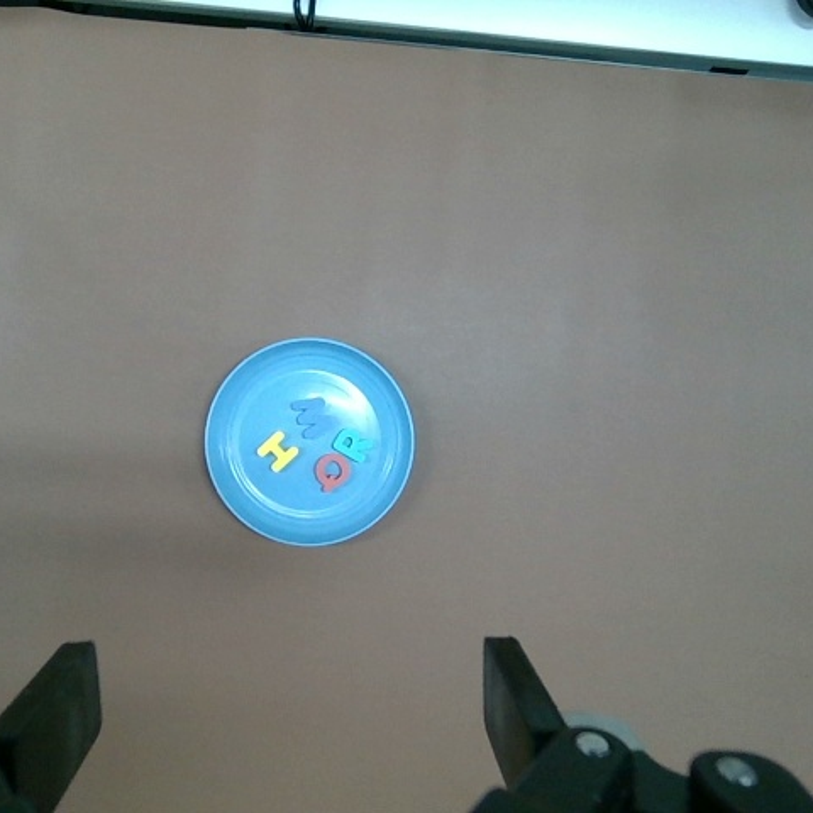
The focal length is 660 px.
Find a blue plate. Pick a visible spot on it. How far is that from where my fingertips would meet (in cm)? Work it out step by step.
Where the fingertips would meet: pixel (292, 647), depth: about 16.4 cm
Blue plate: pixel (310, 431), depth: about 63.9 cm
Forward = object depth - fingertip depth = 63.9 - 16.4 = 47.5 cm
Right of the fingertips: about -1.3 cm
Down from the fingertips: about -3.8 cm
Distance = sqrt(forward^2 + right^2 + down^2) = sqrt(47.5^2 + (-1.3)^2 + (-3.8)^2) = 47.7 cm
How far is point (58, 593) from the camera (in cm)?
64.5
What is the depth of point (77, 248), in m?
0.64
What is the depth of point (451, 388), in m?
0.64
